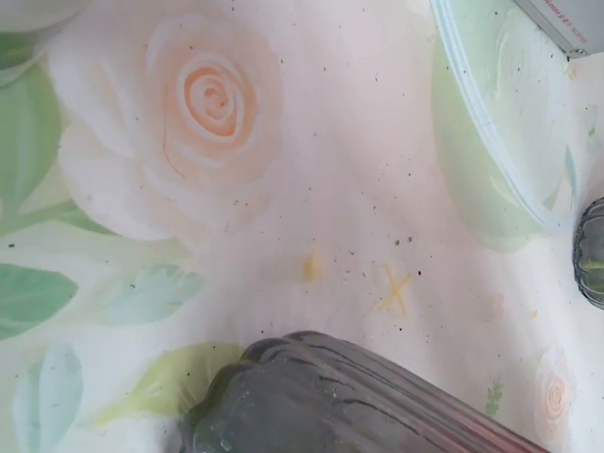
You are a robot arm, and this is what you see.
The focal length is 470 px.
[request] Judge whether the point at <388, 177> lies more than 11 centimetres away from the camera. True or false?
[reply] True.
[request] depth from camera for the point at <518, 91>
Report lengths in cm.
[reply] 34.1 centimetres.
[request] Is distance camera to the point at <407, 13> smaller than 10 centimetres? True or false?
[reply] False.
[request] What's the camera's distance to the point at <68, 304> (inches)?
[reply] 6.3 inches.
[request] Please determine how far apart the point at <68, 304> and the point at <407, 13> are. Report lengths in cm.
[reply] 21.5 centimetres.
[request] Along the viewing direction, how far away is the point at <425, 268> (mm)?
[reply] 276 millimetres.
